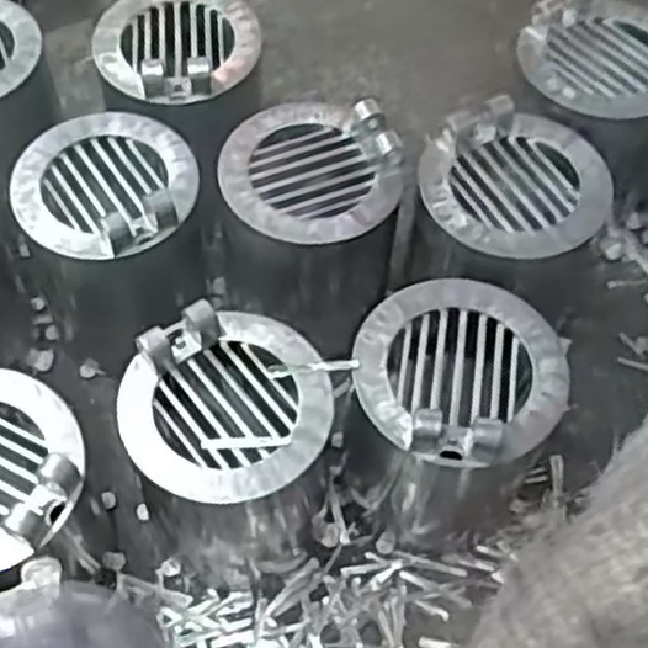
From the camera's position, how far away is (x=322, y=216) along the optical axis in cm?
43.0

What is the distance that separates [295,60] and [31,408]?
357 millimetres

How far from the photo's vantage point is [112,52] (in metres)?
0.482

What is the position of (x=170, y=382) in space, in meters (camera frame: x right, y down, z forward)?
(-0.064, 0.024, 0.382)

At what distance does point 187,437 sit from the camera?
14.51 inches

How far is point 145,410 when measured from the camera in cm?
37.2

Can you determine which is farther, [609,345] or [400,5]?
[400,5]

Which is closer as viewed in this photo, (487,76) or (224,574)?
(224,574)

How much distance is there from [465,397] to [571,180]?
0.129 metres

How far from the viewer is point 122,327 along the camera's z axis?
47.2 centimetres

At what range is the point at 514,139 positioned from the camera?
462 mm

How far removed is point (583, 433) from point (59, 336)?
0.951 ft

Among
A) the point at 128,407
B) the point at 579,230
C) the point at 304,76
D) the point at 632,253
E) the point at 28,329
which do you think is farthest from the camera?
the point at 304,76

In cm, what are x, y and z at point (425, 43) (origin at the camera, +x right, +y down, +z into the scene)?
(6.8, -18.8, 64.1)

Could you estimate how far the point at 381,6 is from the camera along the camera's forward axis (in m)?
0.668

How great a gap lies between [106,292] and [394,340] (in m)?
0.153

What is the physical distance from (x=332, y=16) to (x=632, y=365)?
0.324m

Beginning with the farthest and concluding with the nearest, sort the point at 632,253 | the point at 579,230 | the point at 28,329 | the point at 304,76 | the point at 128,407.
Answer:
the point at 304,76
the point at 632,253
the point at 28,329
the point at 579,230
the point at 128,407

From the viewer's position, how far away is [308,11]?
66.9cm

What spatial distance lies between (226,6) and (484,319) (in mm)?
235

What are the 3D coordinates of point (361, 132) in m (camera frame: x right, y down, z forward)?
(0.018, -0.091, 0.451)

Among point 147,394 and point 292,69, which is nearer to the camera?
point 147,394

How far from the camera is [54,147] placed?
17.55 inches
